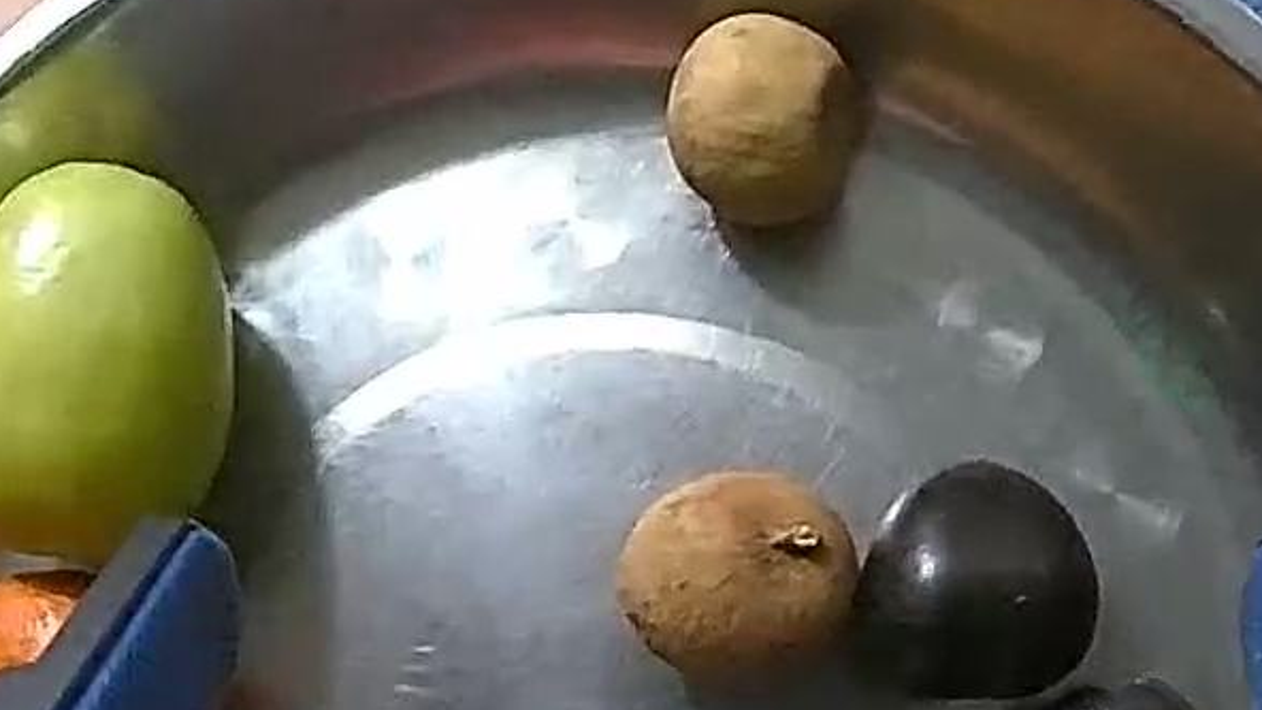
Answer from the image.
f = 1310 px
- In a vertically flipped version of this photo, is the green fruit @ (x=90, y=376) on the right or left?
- Left
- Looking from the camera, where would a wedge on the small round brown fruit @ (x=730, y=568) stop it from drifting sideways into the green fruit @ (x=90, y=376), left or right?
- Left
